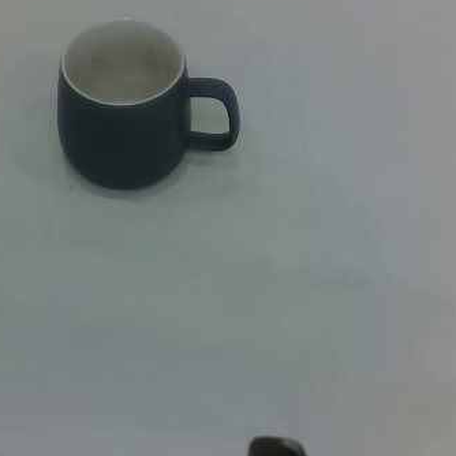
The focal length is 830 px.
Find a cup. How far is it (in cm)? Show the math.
Position in the image: (127, 90)
Opposite edges: (102, 24), (171, 169)
Size in pixels = √((171 − 102)² + (169 − 24)²) = 161 px
Real size ≈ 11.1 cm
Distance from the camera = focal length × real size ÷ size in pixels = 830 × 11.1 ÷ 161 = 57.2 cm
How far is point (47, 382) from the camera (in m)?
0.516
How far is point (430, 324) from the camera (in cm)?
53.1
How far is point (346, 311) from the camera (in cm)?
53.7
